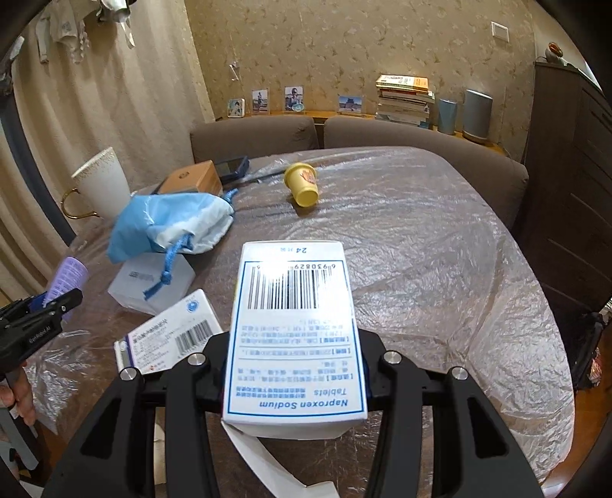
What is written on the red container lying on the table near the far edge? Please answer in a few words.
The container is yellow, not red.
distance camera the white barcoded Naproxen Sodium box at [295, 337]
Approximately 6.5 centimetres
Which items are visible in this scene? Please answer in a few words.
Boxes, a mug, a blue-and-white drawstring bag, a yellow container, books, photos and a table.
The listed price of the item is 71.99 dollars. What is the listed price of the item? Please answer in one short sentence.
The listed price of the item is 71.99 dollars.
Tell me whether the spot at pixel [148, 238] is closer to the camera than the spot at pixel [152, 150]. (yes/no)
Yes
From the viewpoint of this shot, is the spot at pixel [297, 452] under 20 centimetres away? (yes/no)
Yes
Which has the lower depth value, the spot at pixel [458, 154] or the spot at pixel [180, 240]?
The spot at pixel [180, 240]
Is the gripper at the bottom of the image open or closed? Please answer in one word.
Closed
